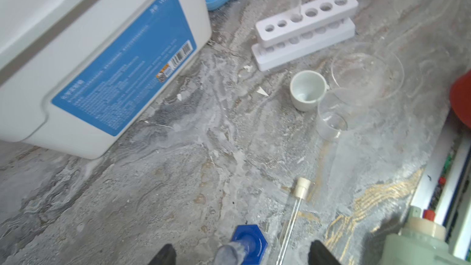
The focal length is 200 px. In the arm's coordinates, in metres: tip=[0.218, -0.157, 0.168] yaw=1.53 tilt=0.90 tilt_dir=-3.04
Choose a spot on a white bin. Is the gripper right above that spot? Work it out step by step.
White bin: pixel (81, 27)
Spot straight below the gripper: (263, 243)
Offset right in the picture ≈ -0.149 m
Offset up in the picture ≈ 0.175 m
Picture right, in the arm's axes = (cos(yaw), sin(yaw)) = (cos(1.53), sin(1.53)) = (0.041, 0.999)
Picture up, in the arm's axes = (-sin(yaw), cos(yaw)) = (-0.999, 0.041)
Move = offset right * picture right + offset up * picture up = -0.149 * (0.041, 0.999) + 0.175 * (-0.999, 0.041) = (-0.181, -0.142) m
Target = tip + move = (0.218, -0.157) + (-0.181, -0.142) = (0.037, -0.299) m
Length of the move = sqrt((-0.181)^2 + (-0.142)^2) = 0.230 m
Lined up (within 0.02 m)? 0.230 >= 0.02, so no
